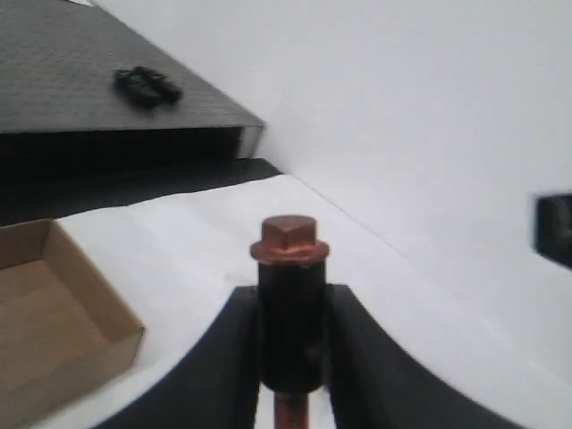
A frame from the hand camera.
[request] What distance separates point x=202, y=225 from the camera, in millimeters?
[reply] 564 mm
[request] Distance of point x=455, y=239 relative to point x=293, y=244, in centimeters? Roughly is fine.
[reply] 61 cm
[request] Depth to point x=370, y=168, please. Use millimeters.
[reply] 723 mm
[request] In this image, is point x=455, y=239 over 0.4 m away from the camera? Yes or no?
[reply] yes
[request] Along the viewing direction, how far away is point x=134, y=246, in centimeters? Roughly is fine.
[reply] 49 cm
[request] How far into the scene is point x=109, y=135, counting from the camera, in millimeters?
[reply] 574 mm
